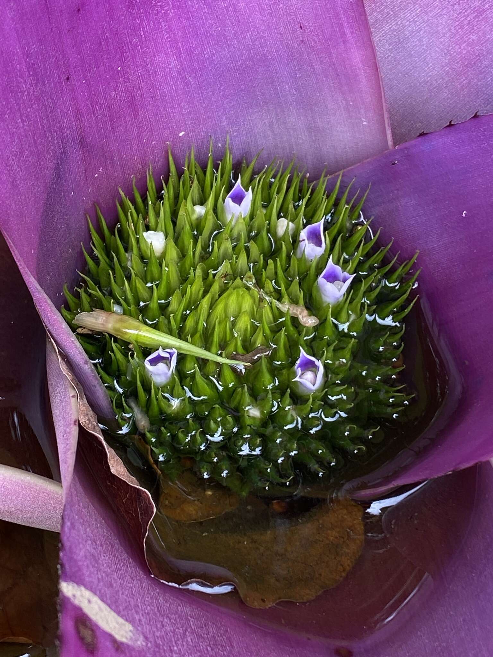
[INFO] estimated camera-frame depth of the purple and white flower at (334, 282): 18.6 cm
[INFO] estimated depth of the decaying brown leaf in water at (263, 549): 17.9 cm
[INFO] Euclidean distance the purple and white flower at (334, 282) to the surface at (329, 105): 4.4 cm
